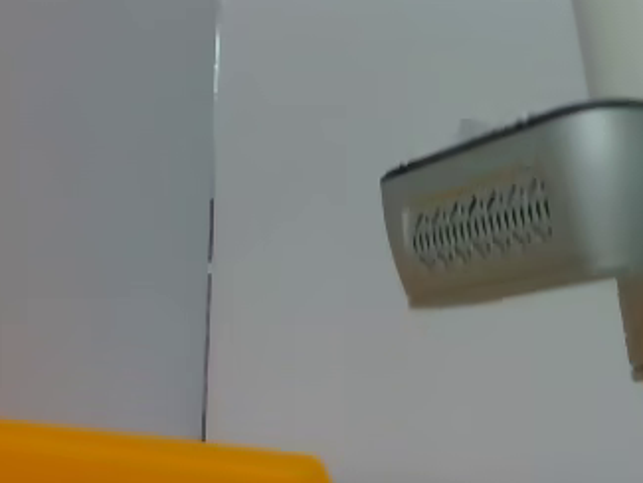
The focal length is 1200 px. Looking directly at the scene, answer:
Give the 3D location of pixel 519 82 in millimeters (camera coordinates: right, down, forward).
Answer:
(136, -109, 817)

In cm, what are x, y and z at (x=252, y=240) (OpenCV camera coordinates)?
(-5.0, -0.1, 88.0)

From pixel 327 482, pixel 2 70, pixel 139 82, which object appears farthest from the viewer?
pixel 139 82

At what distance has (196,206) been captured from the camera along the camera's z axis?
2.867 feet

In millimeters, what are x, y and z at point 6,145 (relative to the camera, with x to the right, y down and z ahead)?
(-170, -52, 665)

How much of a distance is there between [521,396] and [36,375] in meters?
0.321

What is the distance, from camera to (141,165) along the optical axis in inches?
31.49

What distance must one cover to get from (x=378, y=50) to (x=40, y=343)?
12.23 inches

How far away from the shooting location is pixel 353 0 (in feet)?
2.786

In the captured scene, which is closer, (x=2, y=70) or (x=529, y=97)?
(x=2, y=70)

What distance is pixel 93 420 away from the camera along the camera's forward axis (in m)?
0.765

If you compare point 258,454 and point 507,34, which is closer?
point 258,454

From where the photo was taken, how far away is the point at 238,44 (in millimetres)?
875

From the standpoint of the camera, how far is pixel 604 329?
2.628 ft

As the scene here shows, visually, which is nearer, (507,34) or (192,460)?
(192,460)

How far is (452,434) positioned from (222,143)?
10.45 inches

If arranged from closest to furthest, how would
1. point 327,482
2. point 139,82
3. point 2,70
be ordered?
point 327,482 < point 2,70 < point 139,82

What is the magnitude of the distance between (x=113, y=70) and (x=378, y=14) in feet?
0.645

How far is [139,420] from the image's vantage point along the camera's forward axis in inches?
32.21

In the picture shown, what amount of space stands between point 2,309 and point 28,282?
2.6 cm

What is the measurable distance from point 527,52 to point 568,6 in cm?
4.1

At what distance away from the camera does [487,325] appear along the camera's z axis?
32.61 inches

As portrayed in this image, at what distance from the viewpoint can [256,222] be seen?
0.878 m
